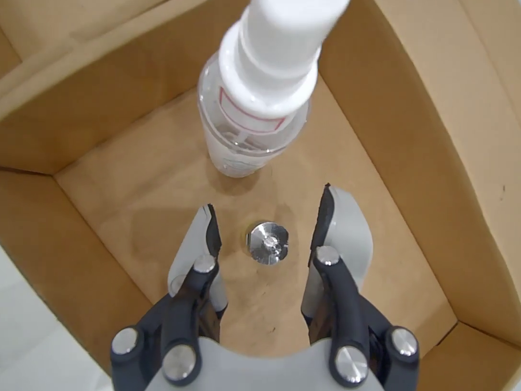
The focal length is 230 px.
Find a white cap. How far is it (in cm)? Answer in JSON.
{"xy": [259, 104], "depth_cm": 5.8}
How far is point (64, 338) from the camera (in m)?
0.153
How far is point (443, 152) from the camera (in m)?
0.138
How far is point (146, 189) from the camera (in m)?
0.159
